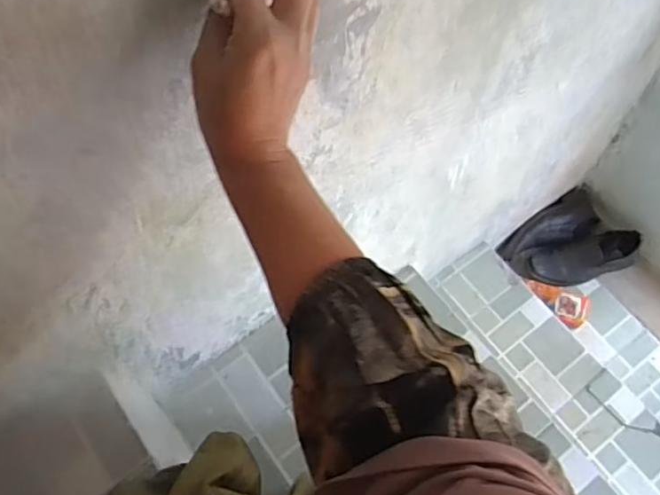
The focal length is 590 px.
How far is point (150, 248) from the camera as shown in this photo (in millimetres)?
545

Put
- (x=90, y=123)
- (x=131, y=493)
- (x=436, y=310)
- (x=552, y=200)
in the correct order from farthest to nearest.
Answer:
(x=552, y=200)
(x=436, y=310)
(x=131, y=493)
(x=90, y=123)

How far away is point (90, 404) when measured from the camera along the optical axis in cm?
64.1

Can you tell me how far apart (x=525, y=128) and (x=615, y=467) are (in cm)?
69.2

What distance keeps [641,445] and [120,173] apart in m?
1.135

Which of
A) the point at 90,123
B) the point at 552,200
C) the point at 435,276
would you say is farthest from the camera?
the point at 552,200

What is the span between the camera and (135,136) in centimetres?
42.6

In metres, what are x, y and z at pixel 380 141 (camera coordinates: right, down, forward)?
(0.057, -0.120, 0.671)

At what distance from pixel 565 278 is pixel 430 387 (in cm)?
129.6

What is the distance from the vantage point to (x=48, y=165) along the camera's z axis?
400 millimetres

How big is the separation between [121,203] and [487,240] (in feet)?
3.403

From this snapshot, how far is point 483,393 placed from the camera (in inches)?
12.62

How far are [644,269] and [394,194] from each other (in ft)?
3.094

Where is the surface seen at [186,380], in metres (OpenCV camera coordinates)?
(-0.197, 0.183, 0.823)

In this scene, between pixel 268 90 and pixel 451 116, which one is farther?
pixel 451 116

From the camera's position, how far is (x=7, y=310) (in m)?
0.487

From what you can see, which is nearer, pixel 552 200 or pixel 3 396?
pixel 3 396

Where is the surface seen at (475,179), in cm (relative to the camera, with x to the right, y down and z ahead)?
(24.1, -11.2, 97.7)

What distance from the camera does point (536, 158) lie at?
1.113 m

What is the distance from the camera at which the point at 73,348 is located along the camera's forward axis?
23.60 inches

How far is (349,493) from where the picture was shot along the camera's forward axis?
0.321 metres

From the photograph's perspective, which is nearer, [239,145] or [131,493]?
[239,145]

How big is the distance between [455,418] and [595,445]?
1007mm
